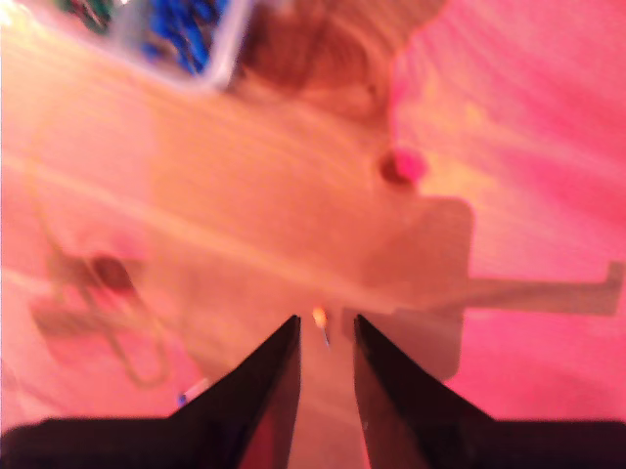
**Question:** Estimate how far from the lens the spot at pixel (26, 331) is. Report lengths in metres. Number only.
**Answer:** 0.162

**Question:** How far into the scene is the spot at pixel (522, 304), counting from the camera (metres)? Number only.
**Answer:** 0.137

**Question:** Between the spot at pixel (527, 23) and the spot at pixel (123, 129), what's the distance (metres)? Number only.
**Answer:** 0.116

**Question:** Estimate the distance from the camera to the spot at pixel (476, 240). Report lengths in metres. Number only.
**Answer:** 0.133

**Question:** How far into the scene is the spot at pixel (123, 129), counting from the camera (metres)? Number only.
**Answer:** 0.134

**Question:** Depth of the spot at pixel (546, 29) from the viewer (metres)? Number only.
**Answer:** 0.113

